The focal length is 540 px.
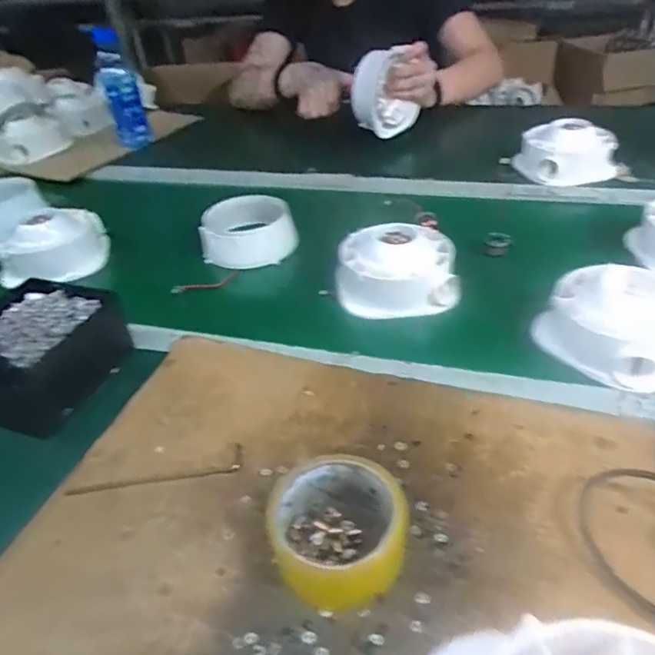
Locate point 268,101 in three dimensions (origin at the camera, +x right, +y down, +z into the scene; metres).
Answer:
(-0.126, -0.485, 1.152)

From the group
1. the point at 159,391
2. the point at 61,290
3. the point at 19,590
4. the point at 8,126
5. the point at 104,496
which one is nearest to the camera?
the point at 19,590

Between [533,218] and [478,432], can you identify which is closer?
[478,432]

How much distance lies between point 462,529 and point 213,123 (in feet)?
3.639

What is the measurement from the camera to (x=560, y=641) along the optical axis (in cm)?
17.0

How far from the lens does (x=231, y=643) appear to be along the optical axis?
1.100 feet

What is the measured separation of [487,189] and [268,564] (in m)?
0.691

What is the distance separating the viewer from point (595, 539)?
1.201ft

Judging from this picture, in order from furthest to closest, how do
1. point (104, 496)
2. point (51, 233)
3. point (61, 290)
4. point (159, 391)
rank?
point (51, 233) → point (61, 290) → point (159, 391) → point (104, 496)

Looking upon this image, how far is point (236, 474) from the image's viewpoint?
1.422 feet

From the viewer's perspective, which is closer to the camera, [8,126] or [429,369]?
[429,369]

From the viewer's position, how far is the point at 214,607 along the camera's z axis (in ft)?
1.170

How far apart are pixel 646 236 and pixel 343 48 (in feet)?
2.998

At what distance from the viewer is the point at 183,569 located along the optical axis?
0.376 meters

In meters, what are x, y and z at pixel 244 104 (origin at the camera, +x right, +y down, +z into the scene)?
(-0.180, -0.481, 1.155)

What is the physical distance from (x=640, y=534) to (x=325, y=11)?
1231 mm

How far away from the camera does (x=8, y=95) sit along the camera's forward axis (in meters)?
1.132

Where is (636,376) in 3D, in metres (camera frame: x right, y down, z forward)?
(0.280, 0.044, 0.486)

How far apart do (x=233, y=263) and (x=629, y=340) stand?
1.504 feet

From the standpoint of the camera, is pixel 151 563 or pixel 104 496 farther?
pixel 104 496

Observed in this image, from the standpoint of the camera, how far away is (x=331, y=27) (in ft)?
4.101

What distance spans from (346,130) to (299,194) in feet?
1.226

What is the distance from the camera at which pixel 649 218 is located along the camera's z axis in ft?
2.120
